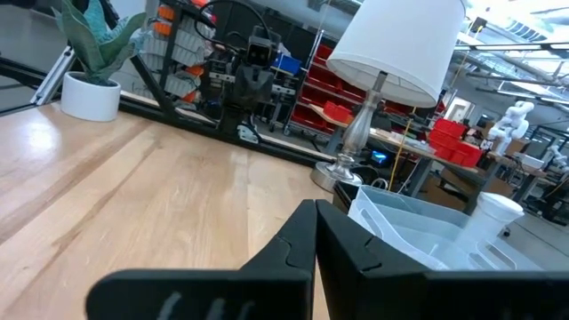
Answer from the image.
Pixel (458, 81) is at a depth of 519.3 cm.
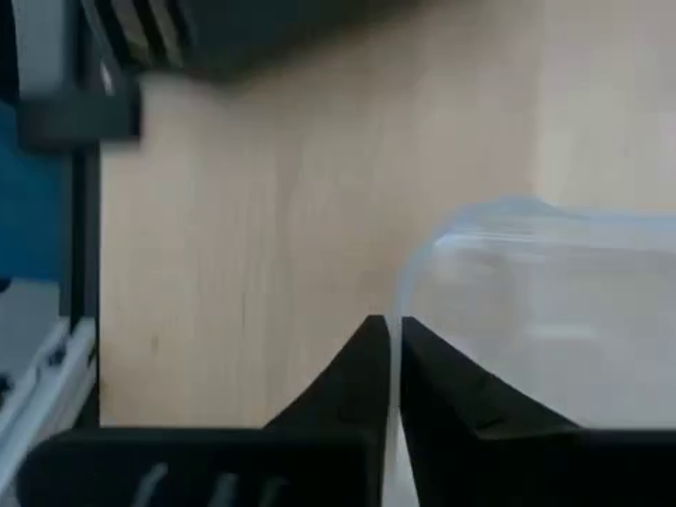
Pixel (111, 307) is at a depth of 20.3 cm.
